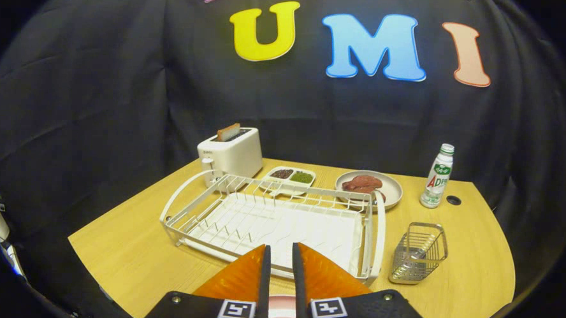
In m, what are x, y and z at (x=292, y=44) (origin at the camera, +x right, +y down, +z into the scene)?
(0.034, -0.490, 0.667)

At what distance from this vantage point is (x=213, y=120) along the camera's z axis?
0.903 m

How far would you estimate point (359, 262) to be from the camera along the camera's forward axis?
1.052 ft

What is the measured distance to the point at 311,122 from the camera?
763mm

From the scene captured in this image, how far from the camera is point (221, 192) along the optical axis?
58.4 cm

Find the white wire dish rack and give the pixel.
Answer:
[276,222]

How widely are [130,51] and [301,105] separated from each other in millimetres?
813

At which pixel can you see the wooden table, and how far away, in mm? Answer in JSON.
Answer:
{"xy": [130, 251], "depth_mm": 330}

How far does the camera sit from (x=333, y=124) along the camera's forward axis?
0.737 metres

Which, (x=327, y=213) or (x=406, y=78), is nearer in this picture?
(x=327, y=213)

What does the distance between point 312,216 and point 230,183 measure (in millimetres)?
235

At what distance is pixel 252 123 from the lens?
2.802 feet

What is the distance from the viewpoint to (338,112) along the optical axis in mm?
712

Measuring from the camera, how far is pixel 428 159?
0.633 m

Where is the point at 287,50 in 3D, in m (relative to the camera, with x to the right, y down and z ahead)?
(0.016, -0.469, 0.684)

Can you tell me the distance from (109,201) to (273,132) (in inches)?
33.55

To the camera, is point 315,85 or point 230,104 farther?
point 230,104

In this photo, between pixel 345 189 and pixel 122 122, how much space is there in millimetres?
948

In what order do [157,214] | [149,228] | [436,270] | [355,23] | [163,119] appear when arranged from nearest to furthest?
[436,270]
[149,228]
[157,214]
[355,23]
[163,119]
